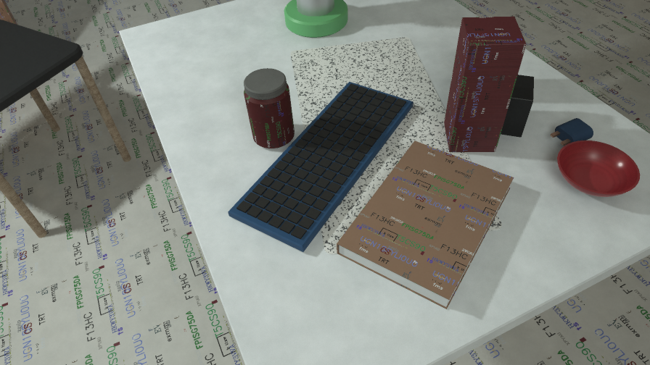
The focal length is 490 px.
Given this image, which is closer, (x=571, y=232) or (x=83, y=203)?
(x=571, y=232)

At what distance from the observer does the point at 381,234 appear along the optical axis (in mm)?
652

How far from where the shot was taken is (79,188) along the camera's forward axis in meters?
1.69

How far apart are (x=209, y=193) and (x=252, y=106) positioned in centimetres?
14.9

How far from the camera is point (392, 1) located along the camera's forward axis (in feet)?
3.72

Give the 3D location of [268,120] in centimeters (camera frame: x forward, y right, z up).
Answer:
(76.1, -8.9, 9.7)

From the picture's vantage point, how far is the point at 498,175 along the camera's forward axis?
0.71 m

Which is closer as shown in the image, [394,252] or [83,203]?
[394,252]

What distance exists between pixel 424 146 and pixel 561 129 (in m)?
0.23

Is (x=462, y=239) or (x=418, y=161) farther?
(x=418, y=161)

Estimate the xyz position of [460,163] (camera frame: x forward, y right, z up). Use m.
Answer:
(0.735, 0.204, 0.029)

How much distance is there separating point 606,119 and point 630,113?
1202 millimetres

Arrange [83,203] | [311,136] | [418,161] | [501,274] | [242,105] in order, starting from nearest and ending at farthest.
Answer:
[501,274], [418,161], [311,136], [242,105], [83,203]

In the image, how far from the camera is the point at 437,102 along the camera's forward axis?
873mm

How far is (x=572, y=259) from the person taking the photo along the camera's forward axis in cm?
64.0

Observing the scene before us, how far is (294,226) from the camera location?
67.8cm

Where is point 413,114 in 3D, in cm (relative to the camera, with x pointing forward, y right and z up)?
(85.4, 15.6, 12.0)

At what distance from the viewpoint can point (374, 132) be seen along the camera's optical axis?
80.2 cm

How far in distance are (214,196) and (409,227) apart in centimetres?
30.0

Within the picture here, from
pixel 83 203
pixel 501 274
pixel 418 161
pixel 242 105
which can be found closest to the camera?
pixel 501 274

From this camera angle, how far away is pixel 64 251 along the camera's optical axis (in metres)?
1.51

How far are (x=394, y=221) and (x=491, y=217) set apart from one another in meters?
0.13

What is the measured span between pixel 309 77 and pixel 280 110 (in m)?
0.21
